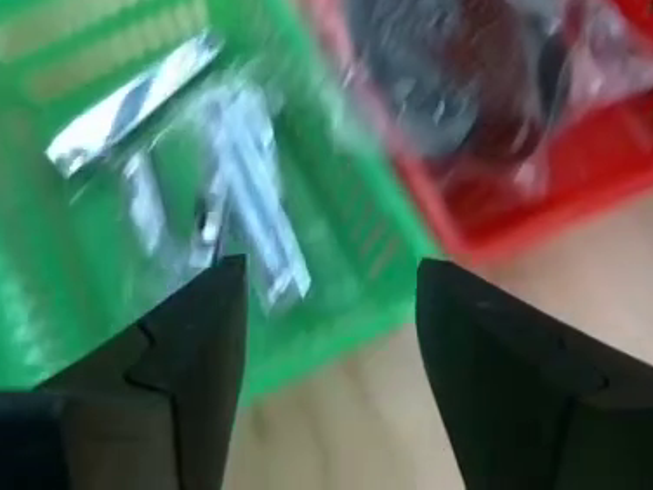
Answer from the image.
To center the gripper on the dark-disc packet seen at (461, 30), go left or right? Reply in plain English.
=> To center on the dark-disc packet seen at (461, 30), the arm must translate right.
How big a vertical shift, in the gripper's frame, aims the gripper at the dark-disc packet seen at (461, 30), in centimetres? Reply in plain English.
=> The up/down offset of the dark-disc packet seen at (461, 30) from the tool axis, in the gripper's frame, is 3.8 centimetres up.
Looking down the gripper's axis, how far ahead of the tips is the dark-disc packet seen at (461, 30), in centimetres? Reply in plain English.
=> The approach depth from the fingertips to the dark-disc packet seen at (461, 30) is about 8.8 centimetres.
